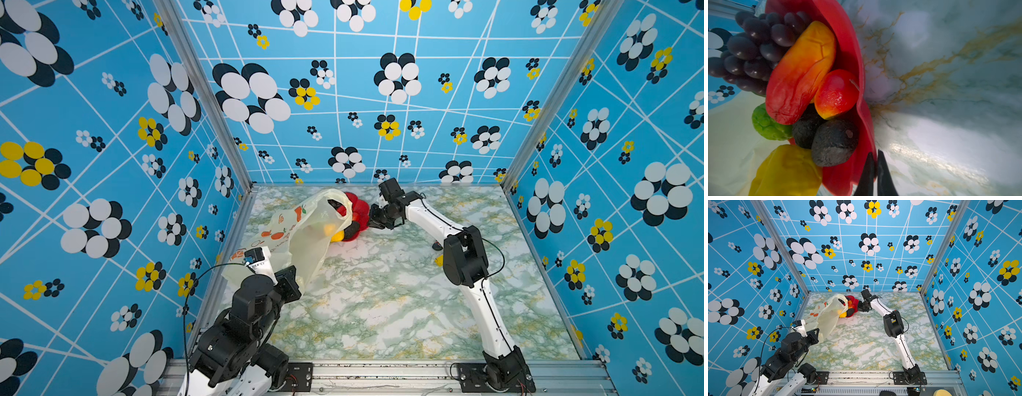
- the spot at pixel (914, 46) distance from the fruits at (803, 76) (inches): 4.3
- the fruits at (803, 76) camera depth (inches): 4.3
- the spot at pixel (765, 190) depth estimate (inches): 4.4
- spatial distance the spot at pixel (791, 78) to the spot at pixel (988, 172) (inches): 7.3
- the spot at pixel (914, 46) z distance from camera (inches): 3.9
